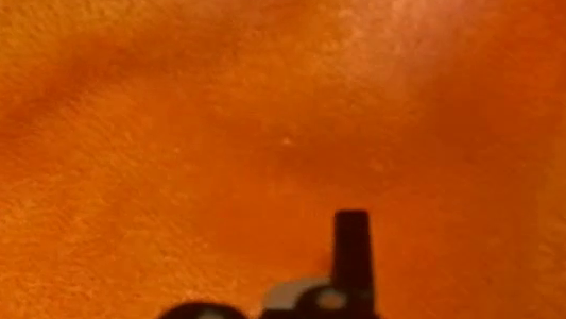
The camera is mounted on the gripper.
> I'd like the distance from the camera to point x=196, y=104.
0.190 m.
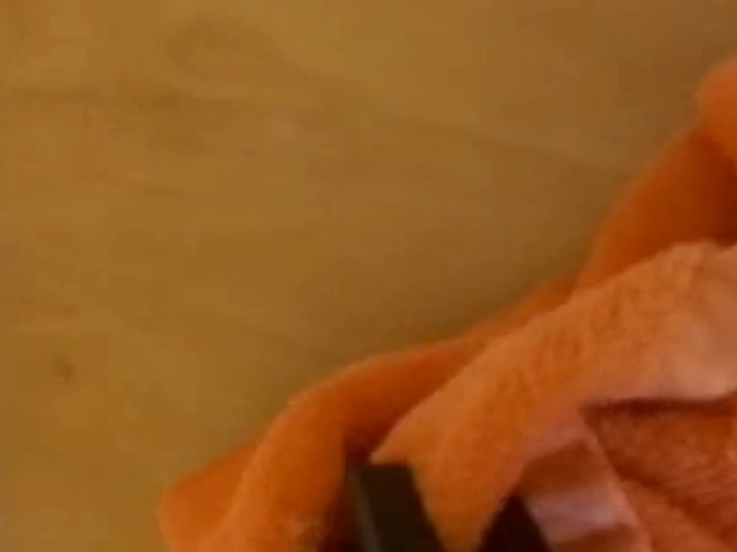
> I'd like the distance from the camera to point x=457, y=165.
0.370 m.
